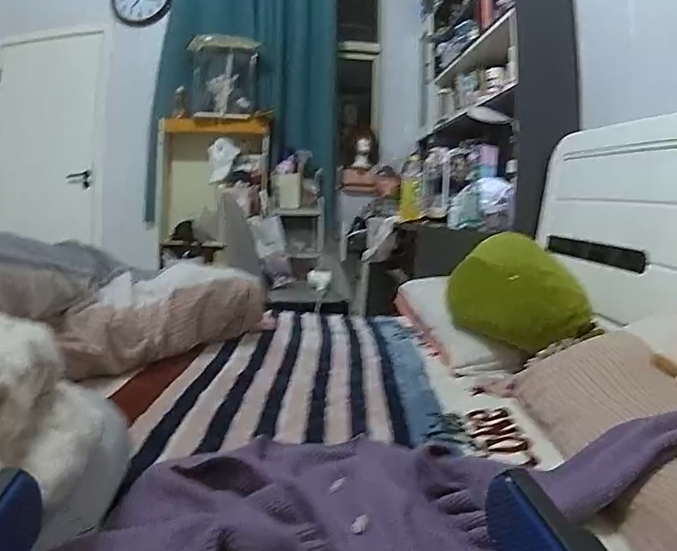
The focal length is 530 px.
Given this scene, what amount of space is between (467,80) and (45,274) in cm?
223.6

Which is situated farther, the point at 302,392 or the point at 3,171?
the point at 3,171

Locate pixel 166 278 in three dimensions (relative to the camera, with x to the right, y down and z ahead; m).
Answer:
(-0.380, 0.003, 1.127)

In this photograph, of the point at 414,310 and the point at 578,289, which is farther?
the point at 414,310

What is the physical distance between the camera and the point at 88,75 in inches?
123.06

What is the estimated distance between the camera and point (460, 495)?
0.522 meters

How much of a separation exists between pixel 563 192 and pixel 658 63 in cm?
54.2

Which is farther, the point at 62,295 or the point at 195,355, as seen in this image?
the point at 195,355

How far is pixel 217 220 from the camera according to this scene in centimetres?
307.4

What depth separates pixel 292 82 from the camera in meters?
3.123

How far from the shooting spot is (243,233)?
7.023 feet

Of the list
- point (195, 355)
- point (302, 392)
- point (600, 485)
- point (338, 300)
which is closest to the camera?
point (600, 485)

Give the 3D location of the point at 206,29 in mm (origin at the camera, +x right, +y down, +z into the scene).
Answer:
(-788, -1586, 3042)

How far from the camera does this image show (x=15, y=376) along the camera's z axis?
0.315 metres

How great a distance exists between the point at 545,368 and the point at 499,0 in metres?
1.773

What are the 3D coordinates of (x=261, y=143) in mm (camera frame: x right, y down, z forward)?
(-442, -792, 3059)

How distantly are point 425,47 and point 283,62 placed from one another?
2.915 feet

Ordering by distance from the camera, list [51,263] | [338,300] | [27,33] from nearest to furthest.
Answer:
[51,263], [338,300], [27,33]

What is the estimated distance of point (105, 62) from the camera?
122.86 inches

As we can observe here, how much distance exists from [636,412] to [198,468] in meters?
0.616

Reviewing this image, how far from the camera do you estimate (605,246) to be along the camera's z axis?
131.7 cm

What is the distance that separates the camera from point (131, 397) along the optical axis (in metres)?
0.798

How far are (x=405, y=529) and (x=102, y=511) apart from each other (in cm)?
27.8
